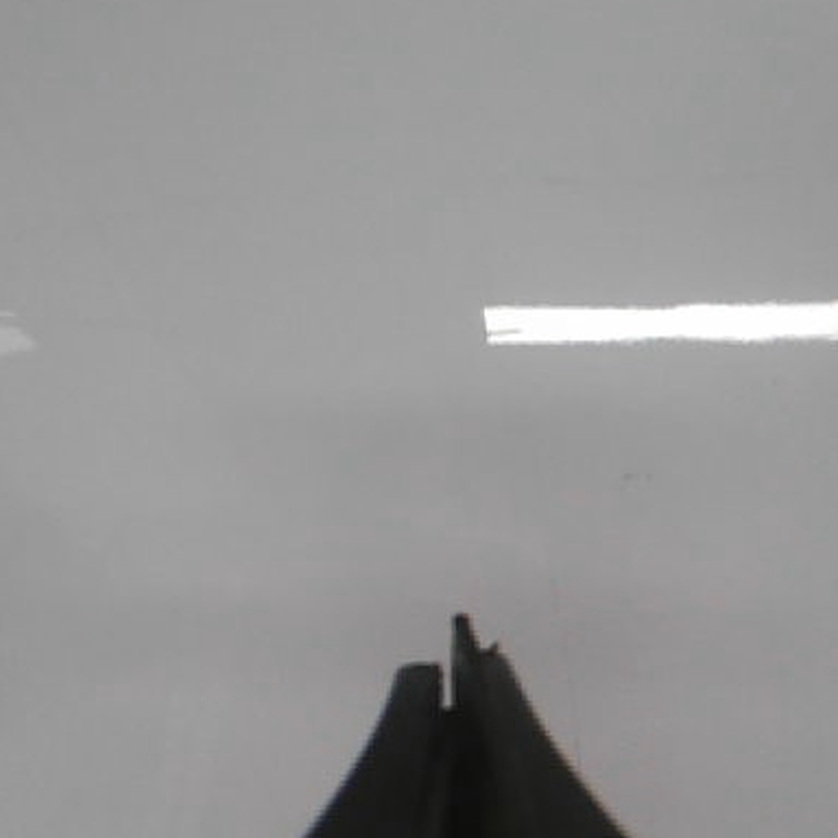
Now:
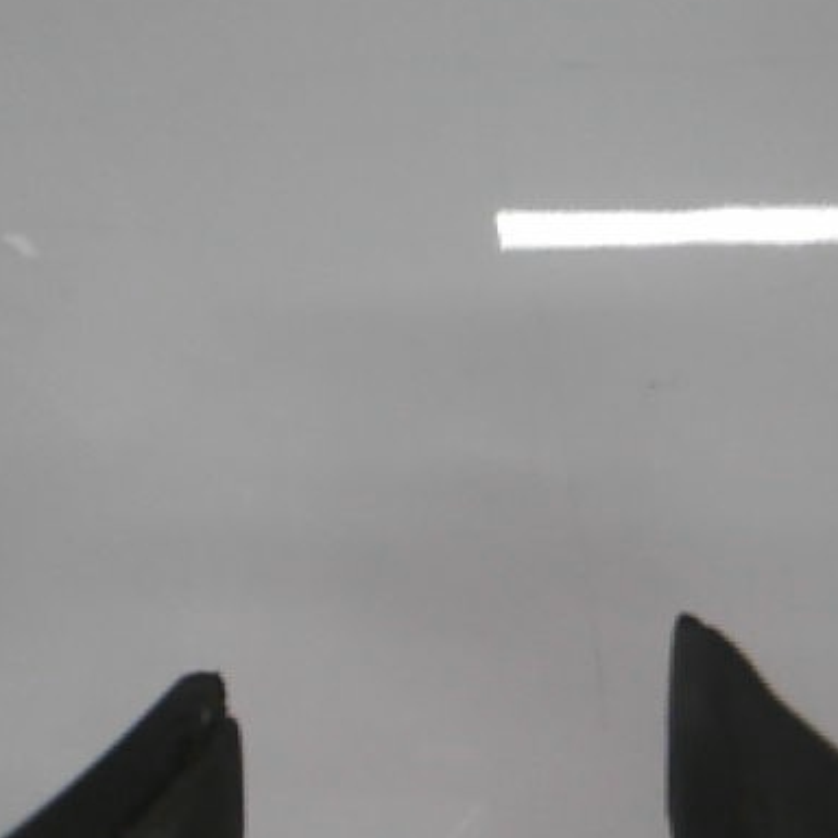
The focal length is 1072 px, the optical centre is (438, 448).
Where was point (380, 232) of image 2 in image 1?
[372, 329]
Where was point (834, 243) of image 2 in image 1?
[813, 340]
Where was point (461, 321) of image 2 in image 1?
[450, 414]
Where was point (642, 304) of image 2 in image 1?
[625, 398]
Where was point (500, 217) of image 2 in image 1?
[487, 314]
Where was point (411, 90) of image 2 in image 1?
[402, 196]
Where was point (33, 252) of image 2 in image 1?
[37, 347]
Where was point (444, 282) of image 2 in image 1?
[433, 377]
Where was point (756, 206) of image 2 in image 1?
[732, 306]
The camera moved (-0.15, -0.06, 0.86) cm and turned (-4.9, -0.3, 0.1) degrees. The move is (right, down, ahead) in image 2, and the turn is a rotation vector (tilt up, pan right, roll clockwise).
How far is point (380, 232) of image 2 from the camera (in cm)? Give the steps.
Same point in image 1: (372, 329)
Lens distortion: small
Corrected for the turn = (372, 329) rotated by (4.9, 0.3, -0.1) degrees = (377, 235)
Disparity in x = 377 - 380 = -3 px, too small to triangulate
Depth by eye ≈ 34.1 cm
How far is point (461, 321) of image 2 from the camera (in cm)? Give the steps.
Same point in image 1: (450, 414)
Lens distortion: small
Corrected for the turn = (450, 414) rotated by (4.9, 0.3, -0.1) degrees = (456, 322)
Disparity in x = 456 - 461 = -5 px, too small to triangulate
Depth by eye ≈ 34.1 cm
